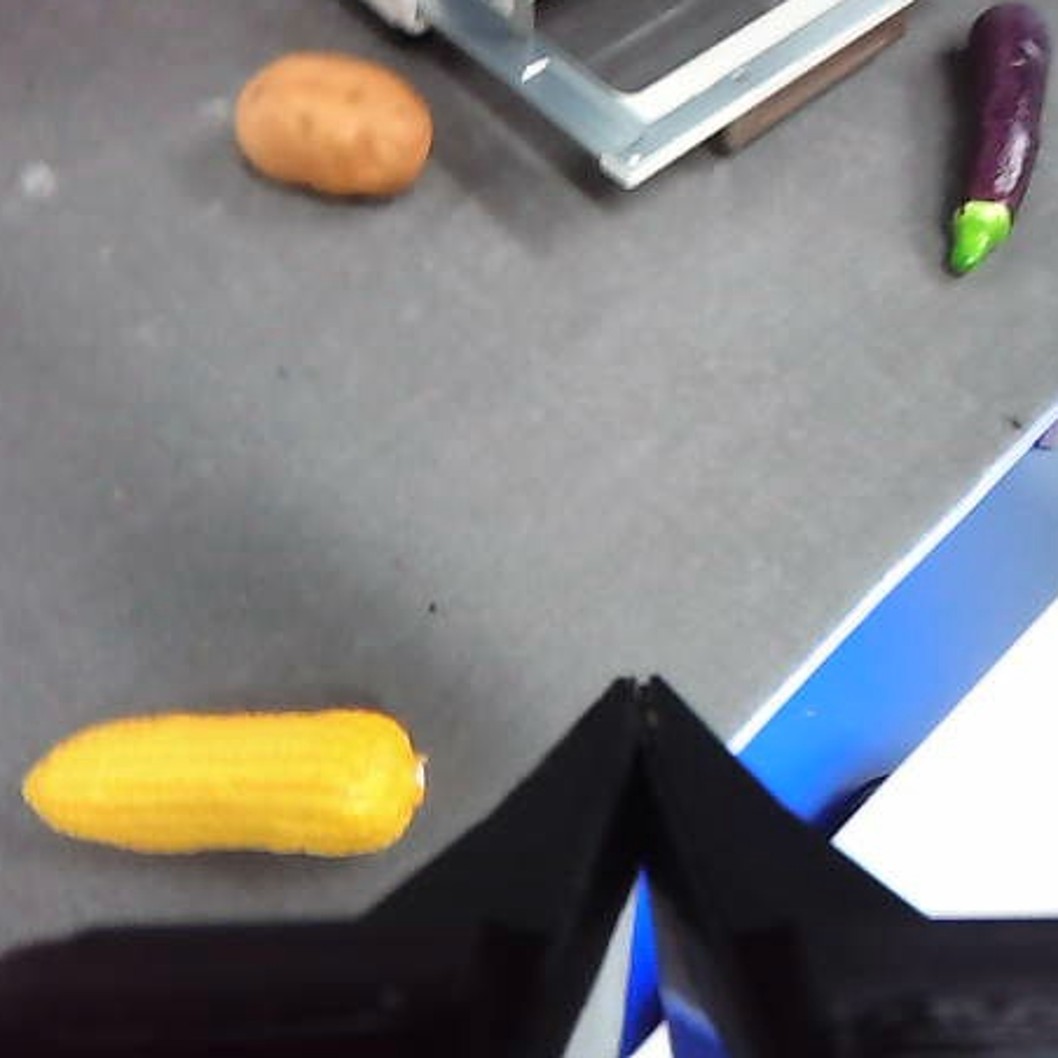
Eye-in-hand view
[request] Estimate the potato's real width, not how big it looks in the image. Answer in millimetres. Answer in a sentence.
[reply] For the potato, the width is 64 mm.
[request] Which has more distance from the camera: the corn cob or the table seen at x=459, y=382? Answer in a sentence.
[reply] Of the table and the corn cob, the one sitting further away is the table.
[request] Could a parallel gripper set to 30 mm close around the corn cob?
[reply] No
